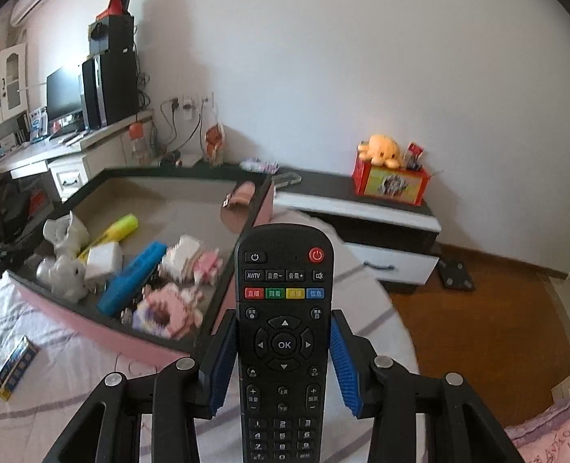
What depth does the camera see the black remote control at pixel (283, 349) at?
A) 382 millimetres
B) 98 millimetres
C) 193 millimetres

B)

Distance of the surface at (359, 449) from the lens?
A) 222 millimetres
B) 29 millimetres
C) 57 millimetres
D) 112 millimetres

D)

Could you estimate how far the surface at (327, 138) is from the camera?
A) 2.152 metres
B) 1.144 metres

B)

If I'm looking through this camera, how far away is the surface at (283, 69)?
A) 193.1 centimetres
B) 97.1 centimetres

B)

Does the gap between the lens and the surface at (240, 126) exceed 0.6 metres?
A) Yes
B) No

A)

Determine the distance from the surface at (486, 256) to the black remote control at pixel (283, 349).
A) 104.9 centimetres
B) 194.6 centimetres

B)

